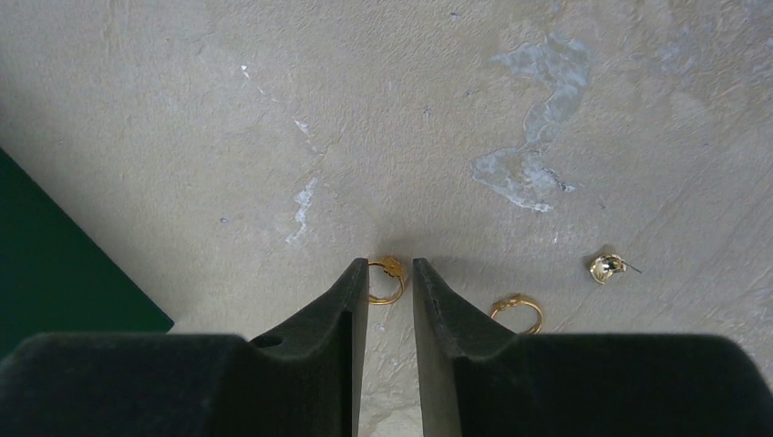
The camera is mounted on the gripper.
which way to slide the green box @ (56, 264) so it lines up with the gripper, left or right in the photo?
Right.
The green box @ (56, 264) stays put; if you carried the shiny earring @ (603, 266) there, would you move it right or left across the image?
Left.
